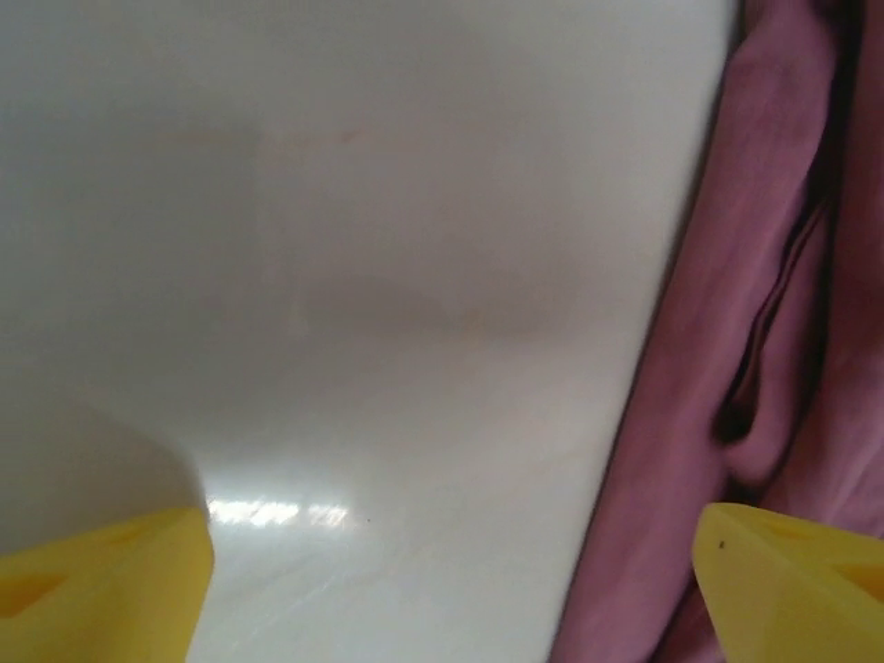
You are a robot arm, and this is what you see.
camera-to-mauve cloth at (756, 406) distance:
0.15 meters
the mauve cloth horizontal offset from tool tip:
right 0.09 meters
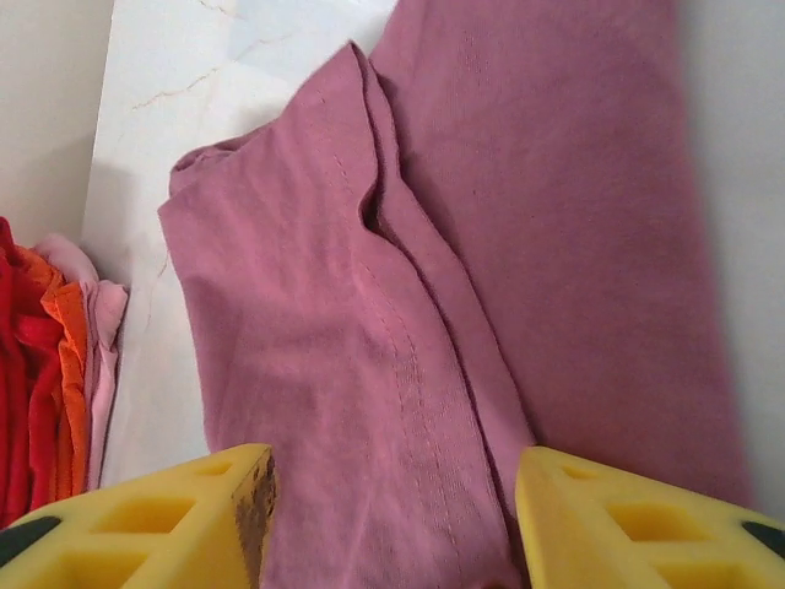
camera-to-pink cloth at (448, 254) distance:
0.11 meters
